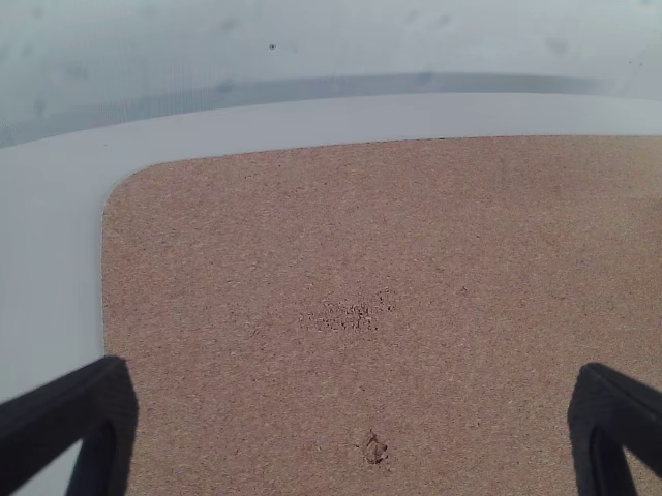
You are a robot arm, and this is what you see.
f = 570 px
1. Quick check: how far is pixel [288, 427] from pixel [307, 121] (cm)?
20.3 cm
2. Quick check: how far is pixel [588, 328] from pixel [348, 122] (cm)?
20.2 cm
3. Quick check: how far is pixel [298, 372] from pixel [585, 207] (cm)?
22.4 cm
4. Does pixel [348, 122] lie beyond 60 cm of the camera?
no
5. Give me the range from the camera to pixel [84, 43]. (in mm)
547 mm
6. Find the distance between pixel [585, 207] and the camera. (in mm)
359 mm
